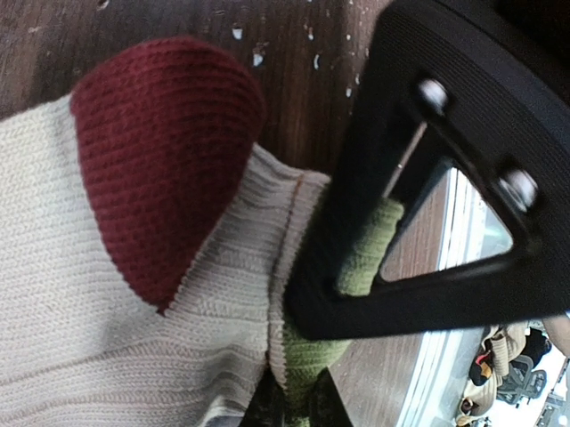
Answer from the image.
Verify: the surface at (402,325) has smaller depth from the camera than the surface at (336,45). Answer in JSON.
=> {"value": true}
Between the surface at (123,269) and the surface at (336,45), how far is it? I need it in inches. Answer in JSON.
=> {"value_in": 4}
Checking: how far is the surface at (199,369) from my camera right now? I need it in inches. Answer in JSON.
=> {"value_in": 3}
